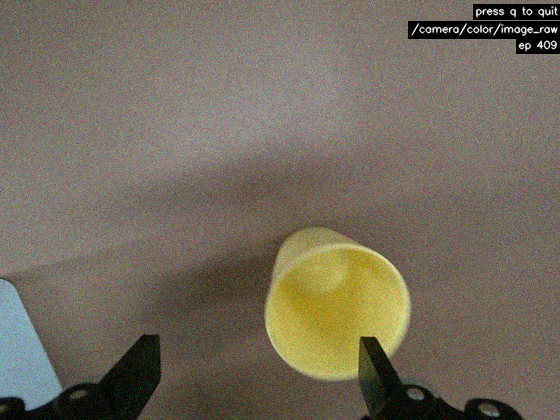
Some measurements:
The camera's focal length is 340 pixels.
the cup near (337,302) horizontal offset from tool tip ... 50 millimeters right
